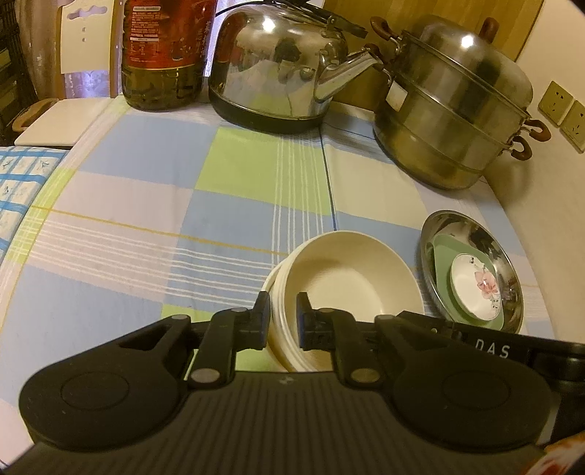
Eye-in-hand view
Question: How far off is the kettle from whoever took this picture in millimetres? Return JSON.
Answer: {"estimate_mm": 357}

